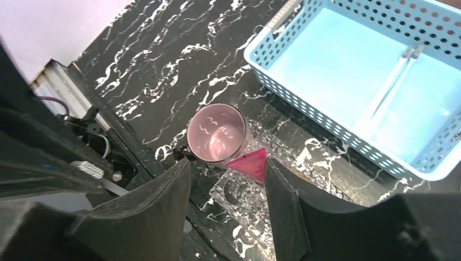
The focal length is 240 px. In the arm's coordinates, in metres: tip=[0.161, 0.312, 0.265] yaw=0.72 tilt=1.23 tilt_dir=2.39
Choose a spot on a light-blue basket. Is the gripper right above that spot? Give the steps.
Light-blue basket: at (322, 58)
Going straight down, the gripper lands at: (269, 194)
Offset right in the image ≈ 0.111 m
Offset up in the image ≈ 0.226 m
Image right, in the arm's axes = (cos(yaw), sin(yaw)) = (cos(0.72), sin(0.72)) = (0.752, 0.659)
Image up, in the arm's axes = (-sin(yaw), cos(yaw)) = (-0.659, 0.752)
Move = offset right × image right + offset up × image up = 0.111 × (0.752, 0.659) + 0.226 × (-0.659, 0.752) = (-0.065, 0.243) m
Goal = tip + move = (0.161, 0.312) + (-0.065, 0.243) = (0.096, 0.555) m
Length of the move = √((-0.065)² + 0.243²) = 0.252 m
Lined up (within 0.02 m)? 0.252 ≥ 0.02, so no
